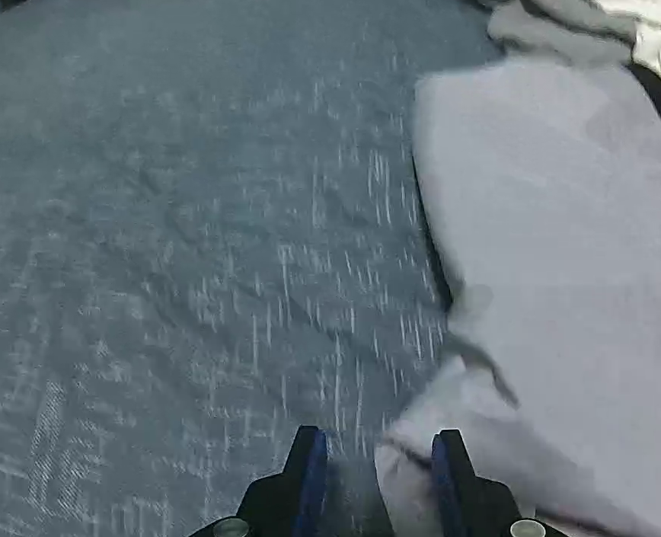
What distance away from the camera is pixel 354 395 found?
16.7cm

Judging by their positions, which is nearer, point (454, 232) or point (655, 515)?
point (655, 515)

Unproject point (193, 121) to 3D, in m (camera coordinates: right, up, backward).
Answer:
(-0.084, 0.090, -0.269)

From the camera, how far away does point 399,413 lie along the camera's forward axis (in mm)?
163

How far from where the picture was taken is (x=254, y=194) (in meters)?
0.23

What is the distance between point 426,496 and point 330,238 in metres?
0.12

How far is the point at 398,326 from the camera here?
185 millimetres

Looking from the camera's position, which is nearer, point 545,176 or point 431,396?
point 431,396

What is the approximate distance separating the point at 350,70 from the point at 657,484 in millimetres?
299

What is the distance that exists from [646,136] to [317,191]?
8.58 inches

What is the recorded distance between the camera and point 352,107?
0.28 meters

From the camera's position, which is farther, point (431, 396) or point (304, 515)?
point (431, 396)

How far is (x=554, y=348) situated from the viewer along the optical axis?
138 mm

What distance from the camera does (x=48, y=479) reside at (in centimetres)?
14.1

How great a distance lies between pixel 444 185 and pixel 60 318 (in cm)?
17.7

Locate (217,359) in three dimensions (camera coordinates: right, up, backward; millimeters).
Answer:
(-44, -34, -174)

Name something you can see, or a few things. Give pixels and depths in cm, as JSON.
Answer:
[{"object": "lilac jacket", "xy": [641, 330], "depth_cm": 14.7}, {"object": "blue bed", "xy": [109, 253], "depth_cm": 20.5}, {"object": "grey jacket", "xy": [641, 292], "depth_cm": 16.0}]

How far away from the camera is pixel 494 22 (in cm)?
37.1
